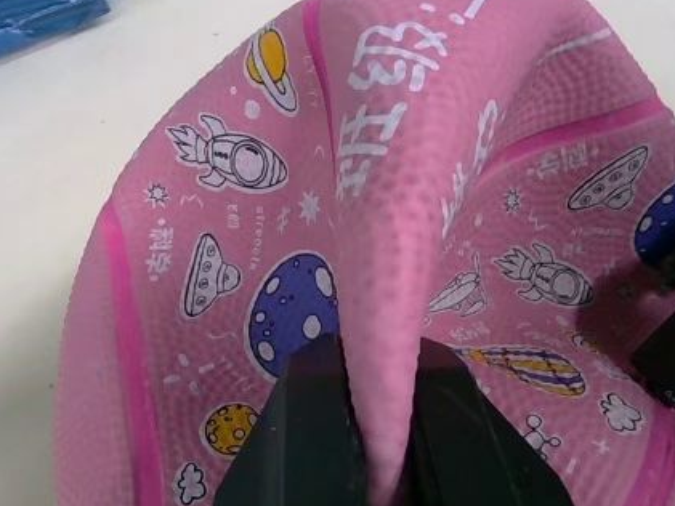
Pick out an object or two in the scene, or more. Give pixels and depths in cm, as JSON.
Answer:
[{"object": "ball", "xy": [430, 226], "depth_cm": 7.1}]

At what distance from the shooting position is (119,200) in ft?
0.481

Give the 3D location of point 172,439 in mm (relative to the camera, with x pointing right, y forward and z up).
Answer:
(-29, 107, -32)

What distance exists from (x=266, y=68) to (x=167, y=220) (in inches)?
1.56

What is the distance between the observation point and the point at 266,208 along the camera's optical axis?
13.1cm

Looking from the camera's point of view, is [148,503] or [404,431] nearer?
[404,431]

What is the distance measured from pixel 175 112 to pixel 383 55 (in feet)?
0.238

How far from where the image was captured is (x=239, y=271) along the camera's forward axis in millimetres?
129

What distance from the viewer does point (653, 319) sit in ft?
0.466

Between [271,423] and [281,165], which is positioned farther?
[281,165]

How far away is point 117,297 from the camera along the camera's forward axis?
0.433 ft

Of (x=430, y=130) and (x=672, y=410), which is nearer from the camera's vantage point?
(x=430, y=130)

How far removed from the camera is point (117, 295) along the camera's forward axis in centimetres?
13.2

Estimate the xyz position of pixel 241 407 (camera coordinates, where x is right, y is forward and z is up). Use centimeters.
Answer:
(-1.7, 11.2, -2.8)

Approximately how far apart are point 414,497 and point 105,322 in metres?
0.088

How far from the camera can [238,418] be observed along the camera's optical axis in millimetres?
110

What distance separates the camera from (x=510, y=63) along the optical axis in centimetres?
9.9
